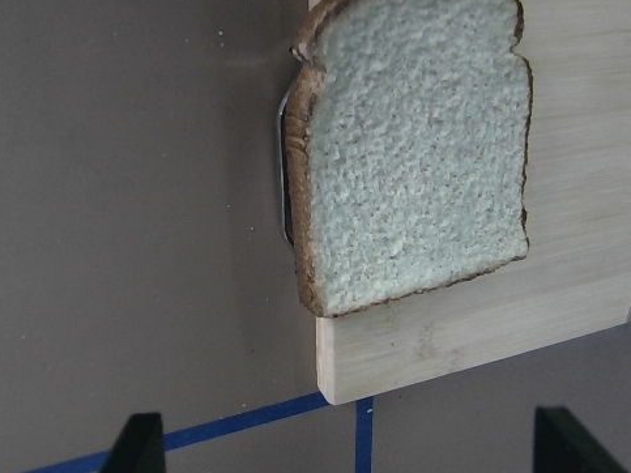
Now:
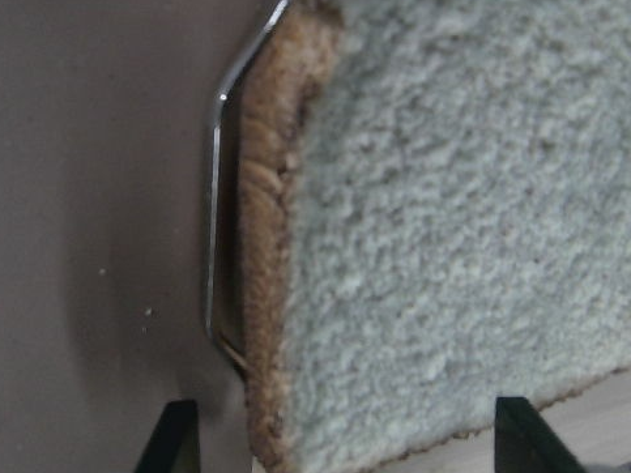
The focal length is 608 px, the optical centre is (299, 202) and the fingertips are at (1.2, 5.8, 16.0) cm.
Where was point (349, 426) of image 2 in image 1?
[351, 280]
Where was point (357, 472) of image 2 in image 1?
[358, 308]
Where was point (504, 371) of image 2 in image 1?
[440, 253]
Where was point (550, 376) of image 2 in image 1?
[471, 259]
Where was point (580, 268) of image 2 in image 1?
[476, 190]
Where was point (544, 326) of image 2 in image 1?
[460, 225]
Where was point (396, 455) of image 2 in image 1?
[381, 300]
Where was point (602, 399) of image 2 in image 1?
[534, 286]
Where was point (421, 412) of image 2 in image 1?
[393, 275]
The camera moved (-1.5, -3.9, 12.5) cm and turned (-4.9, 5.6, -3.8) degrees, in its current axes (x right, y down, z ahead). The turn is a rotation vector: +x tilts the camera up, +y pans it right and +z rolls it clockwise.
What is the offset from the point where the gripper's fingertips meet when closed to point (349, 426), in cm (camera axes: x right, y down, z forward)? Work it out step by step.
Same point in image 1: (351, 280)
Lens distortion: small
With the camera's turn undone = (351, 280) rotated by (4.9, -5.6, 3.8) degrees = (288, 229)
Shift in y = 229 - 426 = -197 px
Pixels from centre = 229 - 202 = 27 px
Depth = (focal length × move down - pixels from centre × move ahead) / shift = (608 × (-3.9) - 27 × 12.5) / (-197) = (-2371.2 - 337.5) / (-197) = -2708.7 / (-197) = 13.7 cm
Right of the camera = (x - centre x) × depth / focal length = (349 - 299) × 13.7 / 608 = 1.1 cm
Down from the camera = (y - centre y) × depth / focal length = (426 - 202) × 13.7 / 608 = 5.0 cm
From the fingertips = (right, down, depth) - fingertips = (1.1, 5.0, 13.7) - (1.2, 5.8, 16.0) = (-0.1, -0.8, -2.3) cm
Would the fingertips close on that exact spot? yes
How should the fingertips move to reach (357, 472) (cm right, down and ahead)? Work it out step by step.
Same point in image 1: (358, 308)
Lens distortion: small
With the camera's turn undone = (358, 308) rotated by (4.9, -5.6, 3.8) degrees = (293, 256)
Shift in y = 256 - 472 = -216 px
Pixels from centre = 256 - 202 = 54 px
Depth = (focal length × move down - pixels from centre × move ahead) / shift = (608 × (-3.9) - 54 × 12.5) / (-216) = (-2371.2 - 675) / (-216) = -3046.2 / (-216) = 14.1 cm
Right of the camera = (x - centre x) × depth / focal length = (357 - 299) × 14.1 / 608 = 1.3 cm
Down from the camera = (y - centre y) × depth / focal length = (472 - 202) × 14.1 / 608 = 6.3 cm
From the fingertips = (right, down, depth) - fingertips = (1.3, 6.3, 14.1) - (1.2, 5.8, 16.0) = (0.1, 0.5, -1.9) cm
Would the fingertips close on that exact spot? yes
